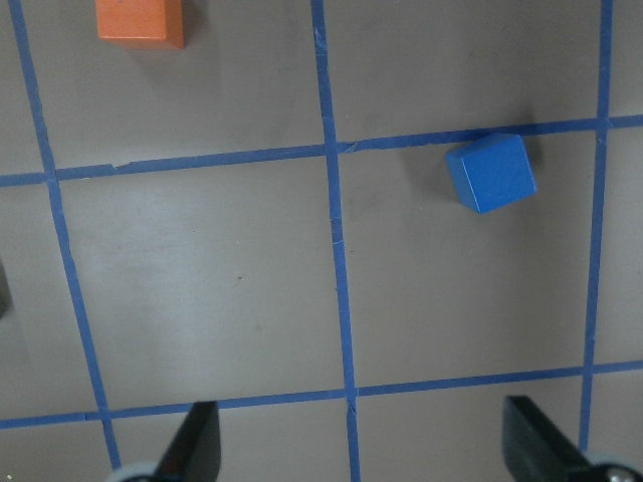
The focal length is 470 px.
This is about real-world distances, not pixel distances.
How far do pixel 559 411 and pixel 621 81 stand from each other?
32.2cm

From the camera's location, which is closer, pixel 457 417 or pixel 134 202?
pixel 134 202

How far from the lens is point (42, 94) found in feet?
1.293

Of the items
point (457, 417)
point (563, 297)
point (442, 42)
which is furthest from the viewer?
point (457, 417)

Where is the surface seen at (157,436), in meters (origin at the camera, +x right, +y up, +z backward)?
(-0.170, -0.199, -0.476)

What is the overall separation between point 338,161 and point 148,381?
0.930 ft

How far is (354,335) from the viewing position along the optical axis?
17.84 inches

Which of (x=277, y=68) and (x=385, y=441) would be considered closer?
(x=277, y=68)

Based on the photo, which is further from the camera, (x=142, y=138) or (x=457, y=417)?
(x=457, y=417)

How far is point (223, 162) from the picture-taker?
1.346ft

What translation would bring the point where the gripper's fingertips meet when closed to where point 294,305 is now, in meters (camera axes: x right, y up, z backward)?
(-0.039, -0.004, -0.284)

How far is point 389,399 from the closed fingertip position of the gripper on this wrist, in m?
0.331

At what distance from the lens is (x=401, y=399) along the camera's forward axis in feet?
1.545

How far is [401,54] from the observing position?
0.392 metres

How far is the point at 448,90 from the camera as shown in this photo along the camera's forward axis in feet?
1.312

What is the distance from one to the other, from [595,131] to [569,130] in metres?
0.024

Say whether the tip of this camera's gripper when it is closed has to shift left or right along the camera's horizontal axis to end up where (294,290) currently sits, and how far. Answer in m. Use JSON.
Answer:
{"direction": "left", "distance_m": 0.039}

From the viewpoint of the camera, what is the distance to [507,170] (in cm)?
36.4

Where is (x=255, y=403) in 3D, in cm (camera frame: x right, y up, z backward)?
(-6.8, -16.3, -46.9)

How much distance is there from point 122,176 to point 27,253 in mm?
117

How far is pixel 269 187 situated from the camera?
0.417 meters

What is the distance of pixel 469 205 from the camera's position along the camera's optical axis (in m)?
0.395

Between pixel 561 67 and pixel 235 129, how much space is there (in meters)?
0.283

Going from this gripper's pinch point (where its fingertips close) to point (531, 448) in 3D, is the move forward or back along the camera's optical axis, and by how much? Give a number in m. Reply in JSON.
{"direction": "back", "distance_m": 0.036}

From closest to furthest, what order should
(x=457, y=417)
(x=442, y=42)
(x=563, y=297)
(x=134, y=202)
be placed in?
(x=442, y=42) < (x=134, y=202) < (x=563, y=297) < (x=457, y=417)

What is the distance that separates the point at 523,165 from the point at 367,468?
1.122ft

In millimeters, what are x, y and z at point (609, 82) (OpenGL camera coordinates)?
(246, 137, -401)
